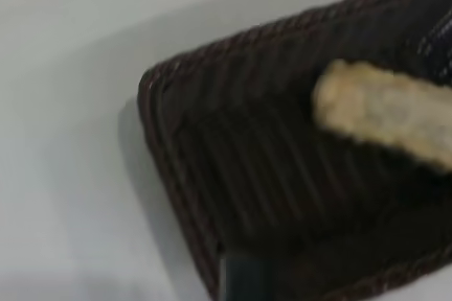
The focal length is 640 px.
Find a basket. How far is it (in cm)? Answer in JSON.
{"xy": [209, 153], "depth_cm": 52.6}
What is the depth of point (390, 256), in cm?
44.8
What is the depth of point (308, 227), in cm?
52.0
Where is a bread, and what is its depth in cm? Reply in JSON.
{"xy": [392, 111], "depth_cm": 50.2}
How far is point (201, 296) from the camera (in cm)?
51.3
